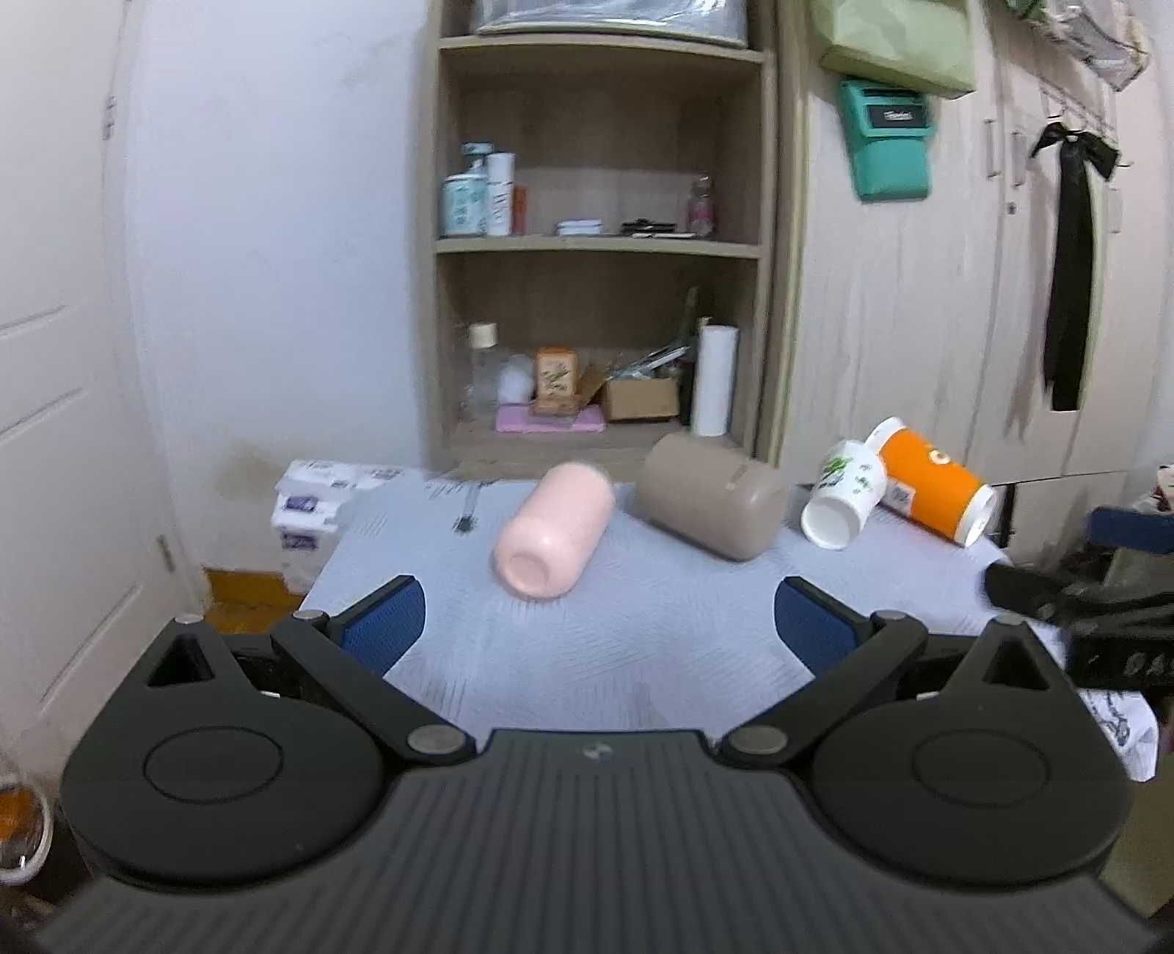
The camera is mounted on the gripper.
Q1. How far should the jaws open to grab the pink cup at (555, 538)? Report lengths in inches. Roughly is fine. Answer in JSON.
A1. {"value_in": 2}

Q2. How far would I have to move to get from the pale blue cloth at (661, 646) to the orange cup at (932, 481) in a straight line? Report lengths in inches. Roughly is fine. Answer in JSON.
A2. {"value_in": 12}

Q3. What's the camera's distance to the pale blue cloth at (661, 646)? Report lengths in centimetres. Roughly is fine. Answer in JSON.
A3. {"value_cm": 32}

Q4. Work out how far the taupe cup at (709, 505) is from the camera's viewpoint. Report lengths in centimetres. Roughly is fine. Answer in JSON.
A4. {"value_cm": 39}

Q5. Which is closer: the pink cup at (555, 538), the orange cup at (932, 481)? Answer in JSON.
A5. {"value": "pink cup"}

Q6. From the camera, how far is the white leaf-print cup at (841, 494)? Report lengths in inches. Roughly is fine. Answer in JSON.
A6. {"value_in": 16}

